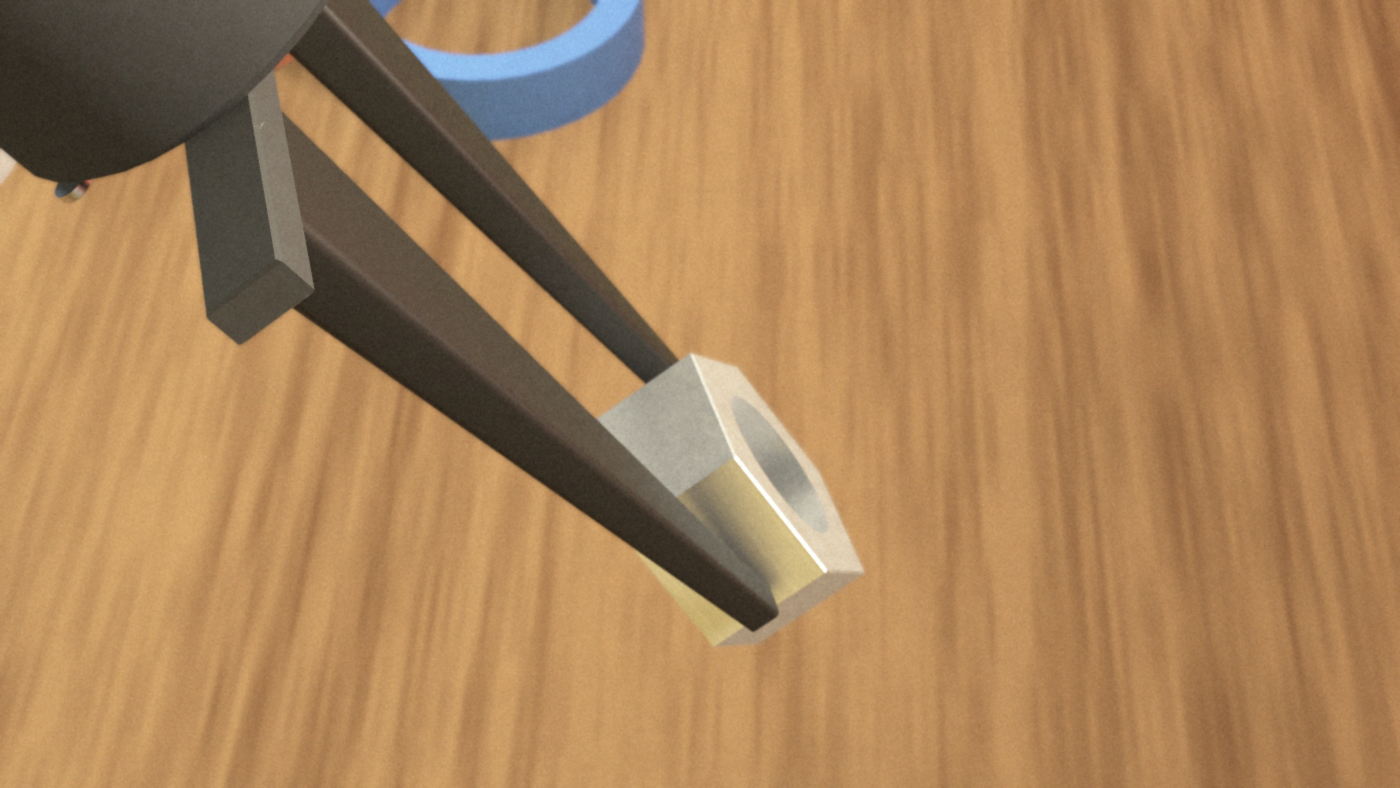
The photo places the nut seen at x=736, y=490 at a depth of 34.5 centimeters.
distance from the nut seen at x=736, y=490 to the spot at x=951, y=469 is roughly 31.1 centimeters
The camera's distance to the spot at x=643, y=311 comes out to 69.3 centimeters.
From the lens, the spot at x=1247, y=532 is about 63.3 centimeters away.
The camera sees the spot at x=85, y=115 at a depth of 26.8 centimeters.
